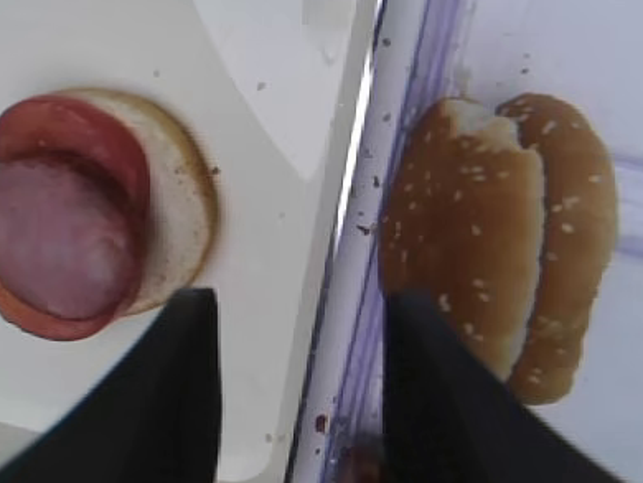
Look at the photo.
How far does the TCP still need to travel forward to reach the level of the tomato slice seen at x=40, y=124, in inches? Digits only. Answer: 5.8
Say whether the meat patty seen at x=58, y=231 is less than 2.7 inches from the pincer tips. Yes or no? Answer: no
If the gripper were to line up with the tomato slice seen at x=40, y=124, would it shift left or right? Answer: left
